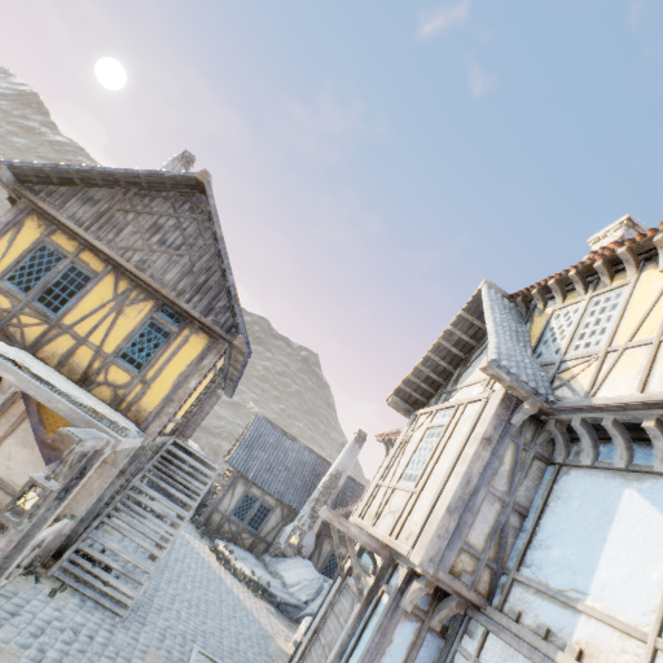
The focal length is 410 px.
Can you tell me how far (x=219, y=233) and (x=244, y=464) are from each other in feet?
44.9

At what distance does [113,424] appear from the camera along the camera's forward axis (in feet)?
26.1

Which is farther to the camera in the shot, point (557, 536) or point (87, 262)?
point (87, 262)

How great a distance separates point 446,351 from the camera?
10.2 m

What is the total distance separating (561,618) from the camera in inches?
182

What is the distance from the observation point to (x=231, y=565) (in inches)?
630

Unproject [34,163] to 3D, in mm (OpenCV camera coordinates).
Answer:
(-6674, -3744, 9685)

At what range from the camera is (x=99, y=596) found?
8346mm

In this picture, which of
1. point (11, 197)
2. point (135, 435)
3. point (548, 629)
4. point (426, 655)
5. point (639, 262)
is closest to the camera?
point (548, 629)

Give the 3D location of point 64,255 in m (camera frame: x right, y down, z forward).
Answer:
(-6.41, -1.79, 10.23)

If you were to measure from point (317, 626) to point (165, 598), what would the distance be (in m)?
4.90

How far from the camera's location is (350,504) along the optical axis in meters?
21.9

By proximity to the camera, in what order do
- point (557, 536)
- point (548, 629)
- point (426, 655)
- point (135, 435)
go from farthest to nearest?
point (135, 435) → point (426, 655) → point (557, 536) → point (548, 629)

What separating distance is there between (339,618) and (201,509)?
16650 mm

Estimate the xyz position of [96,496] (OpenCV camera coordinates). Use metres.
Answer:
(-5.01, 3.55, 8.87)

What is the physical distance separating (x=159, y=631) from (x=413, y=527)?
6.35 meters

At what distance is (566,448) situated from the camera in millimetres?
6147

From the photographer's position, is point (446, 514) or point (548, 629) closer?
point (548, 629)

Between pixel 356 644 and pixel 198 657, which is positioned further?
pixel 198 657

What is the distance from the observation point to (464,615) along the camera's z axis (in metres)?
5.82

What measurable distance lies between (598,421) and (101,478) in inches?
374

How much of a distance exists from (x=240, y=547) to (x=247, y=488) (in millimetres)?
2621

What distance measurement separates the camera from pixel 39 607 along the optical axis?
7.05m
